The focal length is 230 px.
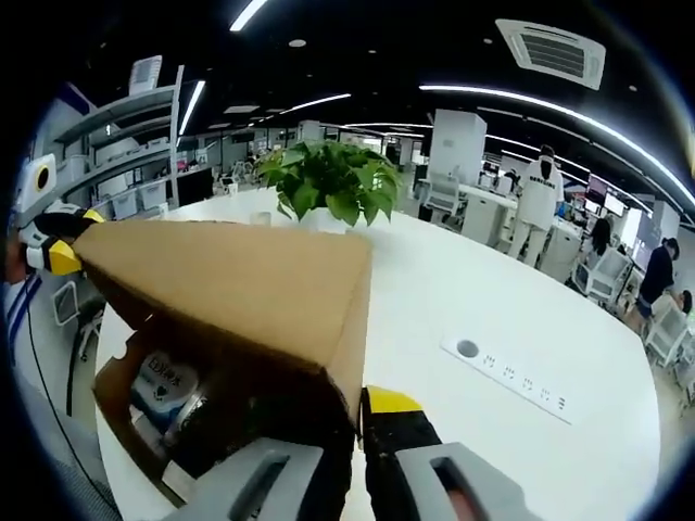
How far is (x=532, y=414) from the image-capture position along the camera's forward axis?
224 millimetres

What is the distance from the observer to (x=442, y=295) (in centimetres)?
47.8

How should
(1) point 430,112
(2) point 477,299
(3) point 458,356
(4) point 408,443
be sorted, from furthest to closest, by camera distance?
(1) point 430,112, (2) point 477,299, (3) point 458,356, (4) point 408,443

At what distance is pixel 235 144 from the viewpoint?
4.899 m

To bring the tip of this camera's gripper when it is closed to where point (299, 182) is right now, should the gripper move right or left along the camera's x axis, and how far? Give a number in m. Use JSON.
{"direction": "left", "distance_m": 0.152}

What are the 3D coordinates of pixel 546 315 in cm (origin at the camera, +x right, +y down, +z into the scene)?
(47.8, 9.0, 43.7)

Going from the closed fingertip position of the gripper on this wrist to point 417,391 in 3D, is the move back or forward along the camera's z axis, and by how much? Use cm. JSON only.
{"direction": "forward", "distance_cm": 14.9}

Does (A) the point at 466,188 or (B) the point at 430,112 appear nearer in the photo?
(A) the point at 466,188

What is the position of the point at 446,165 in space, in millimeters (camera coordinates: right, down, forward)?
(2047, -2674, 4610)

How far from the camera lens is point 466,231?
280.6cm

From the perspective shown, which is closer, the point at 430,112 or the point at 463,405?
the point at 463,405

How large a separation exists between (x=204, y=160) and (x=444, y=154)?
6223 millimetres

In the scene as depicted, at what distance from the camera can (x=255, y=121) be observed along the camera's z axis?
4.837m

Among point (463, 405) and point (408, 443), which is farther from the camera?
point (463, 405)

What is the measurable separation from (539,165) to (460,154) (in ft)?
10.785

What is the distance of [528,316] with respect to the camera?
1.409 ft

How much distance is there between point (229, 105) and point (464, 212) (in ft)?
18.929

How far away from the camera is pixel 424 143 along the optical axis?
501.8 cm

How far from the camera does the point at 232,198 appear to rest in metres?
1.221

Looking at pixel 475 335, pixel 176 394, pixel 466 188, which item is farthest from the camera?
pixel 466 188

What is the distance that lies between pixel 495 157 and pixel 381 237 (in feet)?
21.148

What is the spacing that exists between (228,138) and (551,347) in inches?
283.01

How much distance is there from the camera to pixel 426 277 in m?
0.543

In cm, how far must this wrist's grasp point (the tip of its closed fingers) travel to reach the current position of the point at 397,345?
23.1

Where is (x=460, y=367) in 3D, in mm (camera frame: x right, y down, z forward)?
(157, 136, 313)

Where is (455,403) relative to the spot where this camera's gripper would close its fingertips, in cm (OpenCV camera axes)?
(11.8, 11.1, 13.0)

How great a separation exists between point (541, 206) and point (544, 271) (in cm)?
87.9
